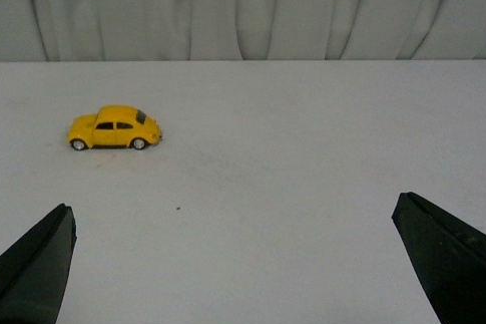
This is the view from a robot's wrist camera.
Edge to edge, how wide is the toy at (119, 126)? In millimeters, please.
approximately 51 millimeters
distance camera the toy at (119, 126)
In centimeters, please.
approximately 47.8 centimeters
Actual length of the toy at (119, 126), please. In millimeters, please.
approximately 109 millimeters
